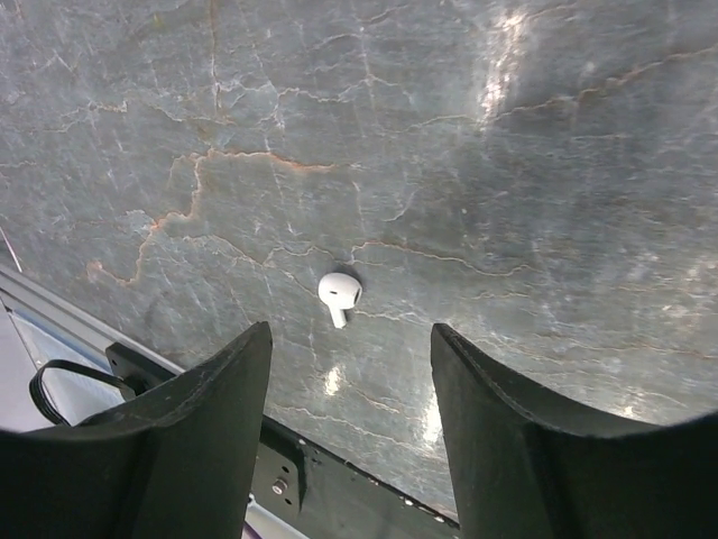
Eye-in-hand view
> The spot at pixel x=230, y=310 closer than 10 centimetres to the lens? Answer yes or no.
no
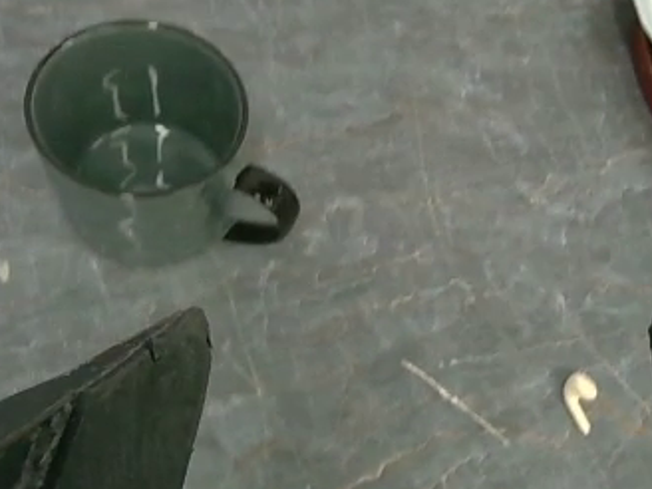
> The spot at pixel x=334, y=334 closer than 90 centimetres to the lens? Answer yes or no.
yes
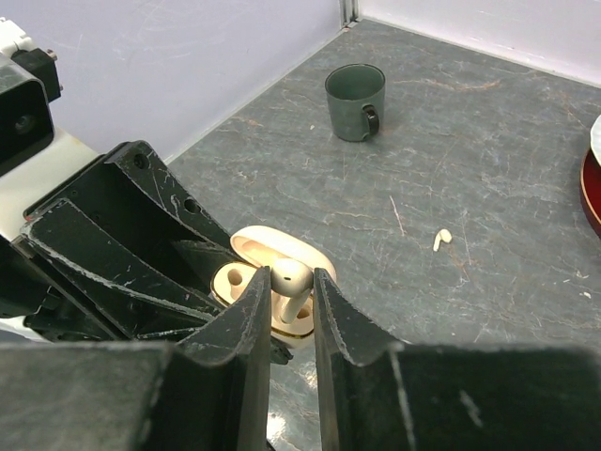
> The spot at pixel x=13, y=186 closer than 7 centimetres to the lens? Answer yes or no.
no
